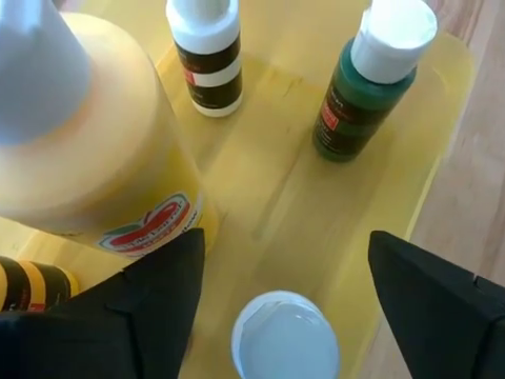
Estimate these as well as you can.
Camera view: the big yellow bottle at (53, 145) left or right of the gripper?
Left
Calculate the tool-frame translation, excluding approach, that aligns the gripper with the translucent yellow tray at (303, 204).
1.7cm to the right, then 2.2cm down
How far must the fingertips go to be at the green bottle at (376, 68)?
8.0cm
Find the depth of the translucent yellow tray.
20.6cm
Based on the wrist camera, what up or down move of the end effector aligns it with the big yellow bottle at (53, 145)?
4.2cm up
